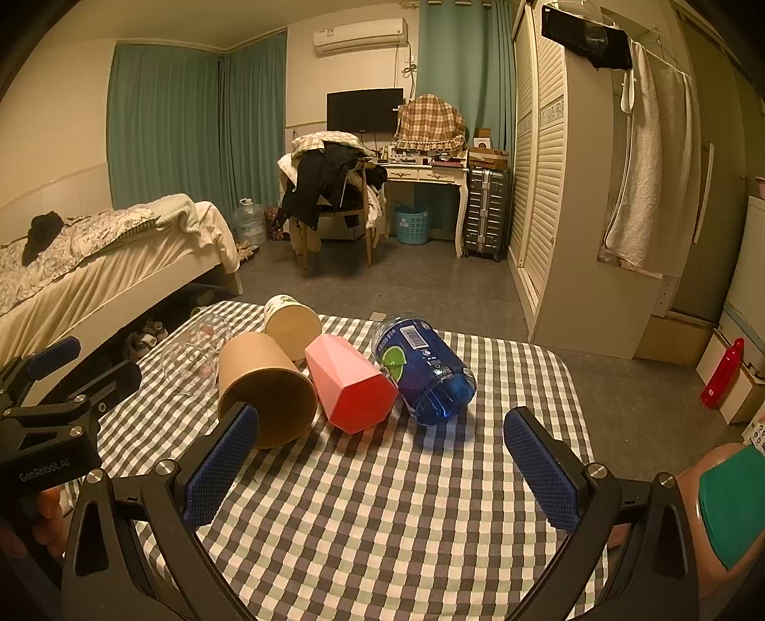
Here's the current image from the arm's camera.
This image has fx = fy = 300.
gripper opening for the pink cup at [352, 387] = 5.8cm.
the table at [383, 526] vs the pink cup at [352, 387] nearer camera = The table.
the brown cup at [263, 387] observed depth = 29.2cm.
